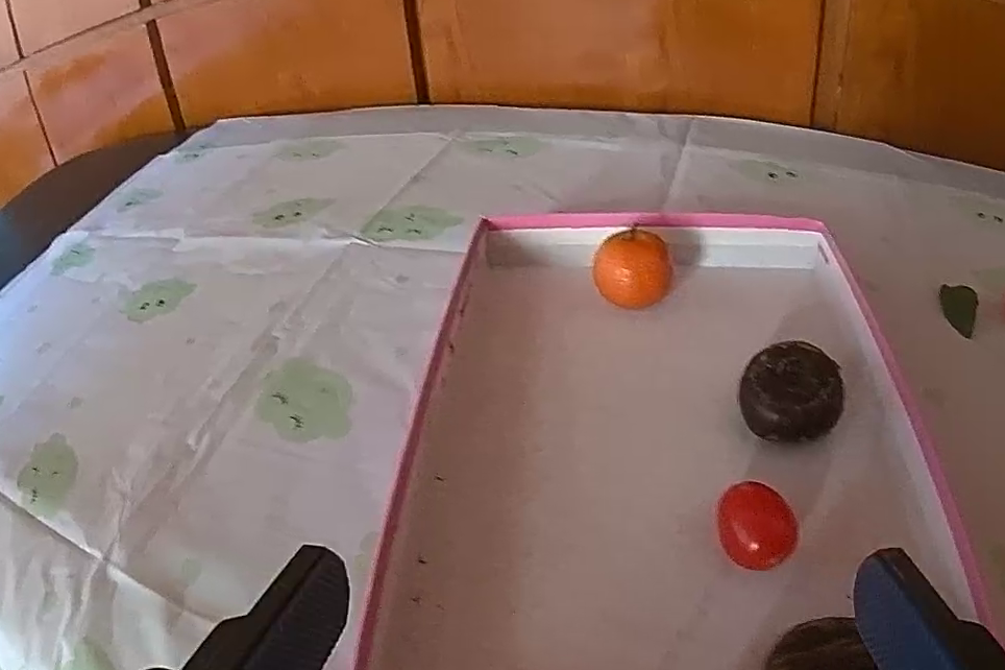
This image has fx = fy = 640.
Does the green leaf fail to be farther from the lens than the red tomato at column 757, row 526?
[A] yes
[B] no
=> [B] no
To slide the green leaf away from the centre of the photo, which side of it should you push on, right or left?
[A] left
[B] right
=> [A] left
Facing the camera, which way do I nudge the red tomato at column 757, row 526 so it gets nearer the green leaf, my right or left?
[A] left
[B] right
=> [A] left
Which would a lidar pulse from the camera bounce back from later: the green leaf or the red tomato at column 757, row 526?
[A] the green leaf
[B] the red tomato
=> [A] the green leaf
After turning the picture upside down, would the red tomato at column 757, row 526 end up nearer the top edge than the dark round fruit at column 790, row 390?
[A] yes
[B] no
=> [A] yes
